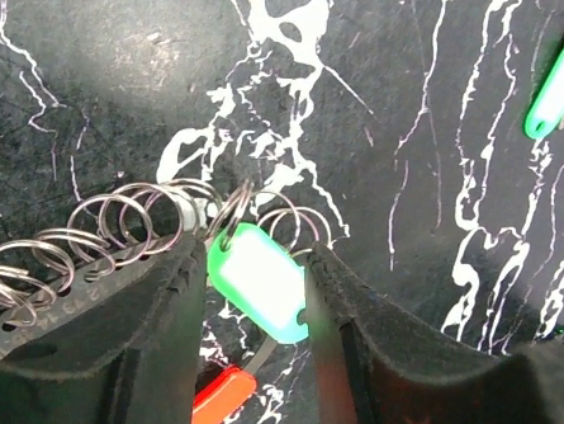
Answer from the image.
Question: Is my end effector aligned on the bright green key tag at pixel (254, 272) inside 4 cm?
[A] No [B] Yes
Answer: B

Question: Is my end effector aligned on the coil at pixel (108, 238) inside 2 cm?
[A] No [B] Yes
Answer: A

Question: Range to the coil at pixel (108, 238)?
[A] 10 cm [B] 16 cm
Answer: B

